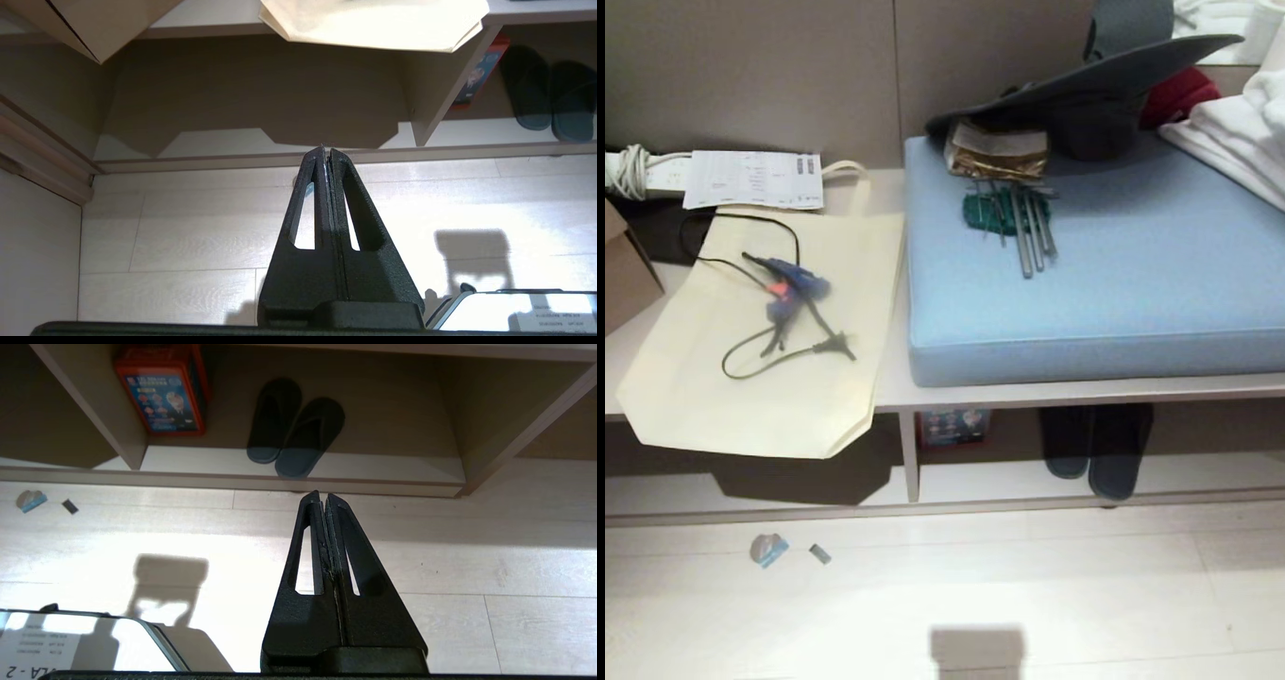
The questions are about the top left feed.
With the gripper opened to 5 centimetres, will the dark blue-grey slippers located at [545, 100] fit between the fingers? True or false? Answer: False.
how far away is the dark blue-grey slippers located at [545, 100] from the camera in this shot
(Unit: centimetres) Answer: 75.9 centimetres.
